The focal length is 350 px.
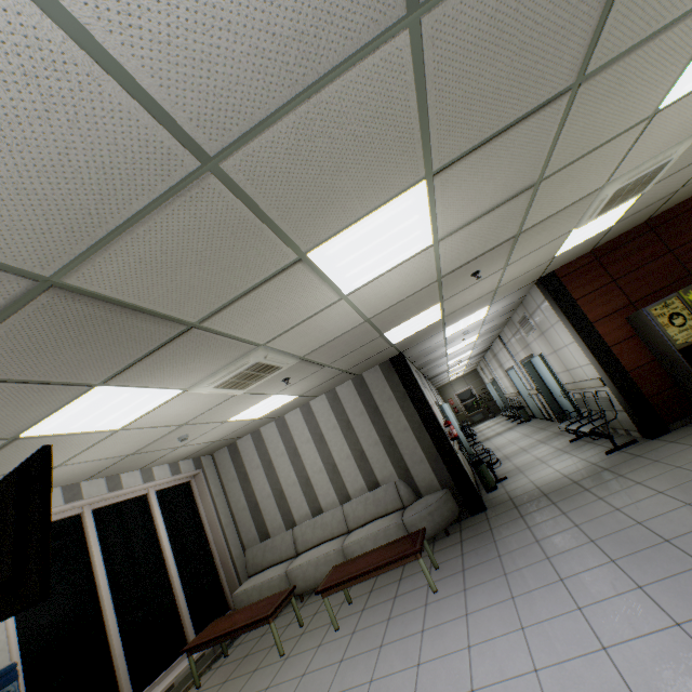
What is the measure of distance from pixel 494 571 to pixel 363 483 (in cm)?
321

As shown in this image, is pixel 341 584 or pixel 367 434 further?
pixel 367 434

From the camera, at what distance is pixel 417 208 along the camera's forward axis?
257 centimetres

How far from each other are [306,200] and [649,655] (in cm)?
356

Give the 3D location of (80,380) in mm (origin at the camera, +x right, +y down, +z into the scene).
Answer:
(-2023, 260, 2637)

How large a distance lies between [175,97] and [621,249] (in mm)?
7647

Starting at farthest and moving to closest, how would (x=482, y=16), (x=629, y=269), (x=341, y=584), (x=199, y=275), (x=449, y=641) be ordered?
(x=629, y=269), (x=341, y=584), (x=449, y=641), (x=199, y=275), (x=482, y=16)

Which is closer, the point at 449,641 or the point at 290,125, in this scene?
the point at 290,125

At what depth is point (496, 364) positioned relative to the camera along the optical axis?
15.6 meters

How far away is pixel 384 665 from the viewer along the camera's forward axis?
3.39 meters

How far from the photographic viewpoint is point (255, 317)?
2979mm

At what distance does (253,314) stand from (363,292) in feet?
3.85

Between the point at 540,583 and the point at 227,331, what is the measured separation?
12.8 feet

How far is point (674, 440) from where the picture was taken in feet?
17.3

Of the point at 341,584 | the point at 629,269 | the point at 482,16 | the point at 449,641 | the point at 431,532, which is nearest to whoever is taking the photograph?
the point at 482,16

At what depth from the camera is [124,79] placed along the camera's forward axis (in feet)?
3.71

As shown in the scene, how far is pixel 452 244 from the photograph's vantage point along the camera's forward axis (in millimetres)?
3441

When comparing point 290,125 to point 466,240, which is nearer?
point 290,125

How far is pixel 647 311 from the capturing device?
5441 millimetres

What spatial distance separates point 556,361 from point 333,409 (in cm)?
537

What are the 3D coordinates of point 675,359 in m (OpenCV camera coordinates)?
(5.10, 0.21, 5.36)

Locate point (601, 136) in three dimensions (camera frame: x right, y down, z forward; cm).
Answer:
(209, -171, 282)

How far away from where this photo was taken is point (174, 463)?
704cm
